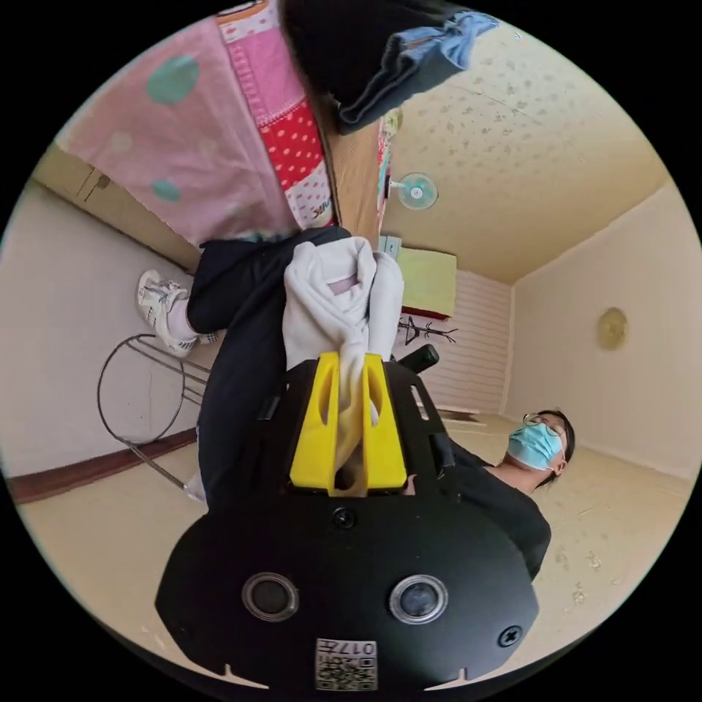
- Based on this photo, what's the distance between pixel <482, 346> and pixel <406, 308>? I need it in feet. Digits only.
= 5.9
- How far does the camera sit from pixel <460, 310>? I need it in feet. Digits only.
= 12.3
- Could you tell me how far apart pixel <508, 332> and pixel <501, 223> really are? I need it in feet. Digits only.
= 7.6
- Tell me how far into the scene pixel <457, 344> sits, measured from the camera. I need it in feet. Digits only.
= 12.3
- Going by depth from the camera, is pixel <476, 272> the nearer one relative to pixel <501, 223>? Answer yes or no.
= no
